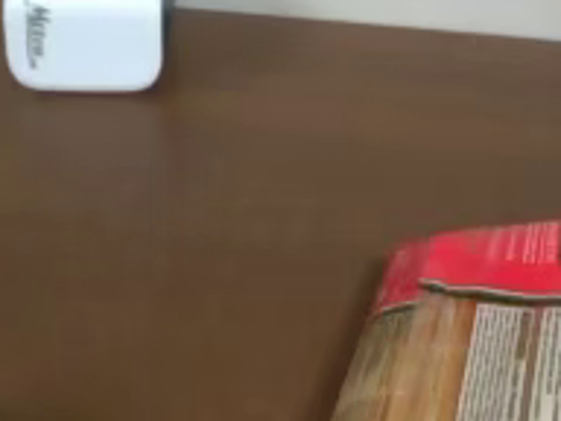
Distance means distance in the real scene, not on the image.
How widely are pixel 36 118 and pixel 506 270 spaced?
289 millimetres

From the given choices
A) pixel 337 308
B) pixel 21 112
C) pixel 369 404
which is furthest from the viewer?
pixel 21 112

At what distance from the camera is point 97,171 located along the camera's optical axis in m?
0.470

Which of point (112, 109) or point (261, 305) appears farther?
point (112, 109)

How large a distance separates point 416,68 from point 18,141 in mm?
237

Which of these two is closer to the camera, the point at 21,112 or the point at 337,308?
the point at 337,308

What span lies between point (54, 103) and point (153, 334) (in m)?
0.206

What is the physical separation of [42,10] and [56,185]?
0.115 meters

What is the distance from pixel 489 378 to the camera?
293 mm

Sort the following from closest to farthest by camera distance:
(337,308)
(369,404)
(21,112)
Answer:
1. (369,404)
2. (337,308)
3. (21,112)

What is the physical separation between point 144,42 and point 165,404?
0.802 feet

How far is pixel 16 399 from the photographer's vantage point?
1.124 feet

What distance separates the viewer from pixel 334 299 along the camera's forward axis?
0.391 meters

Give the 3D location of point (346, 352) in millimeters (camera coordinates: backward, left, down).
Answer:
(-367, -24, 53)

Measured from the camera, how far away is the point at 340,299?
15.42 inches

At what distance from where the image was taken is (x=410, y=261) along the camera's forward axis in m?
0.362

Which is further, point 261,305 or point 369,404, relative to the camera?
point 261,305

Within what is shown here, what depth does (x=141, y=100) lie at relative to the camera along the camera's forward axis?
1.750 ft

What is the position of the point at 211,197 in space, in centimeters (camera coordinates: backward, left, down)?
(-45.1, 3.3, -0.7)

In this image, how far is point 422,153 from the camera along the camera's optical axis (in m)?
0.488

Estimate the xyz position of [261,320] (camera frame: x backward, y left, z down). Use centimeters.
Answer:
(-38.0, 0.8, 4.2)

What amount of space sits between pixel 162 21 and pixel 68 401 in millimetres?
249

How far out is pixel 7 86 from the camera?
21.48 inches
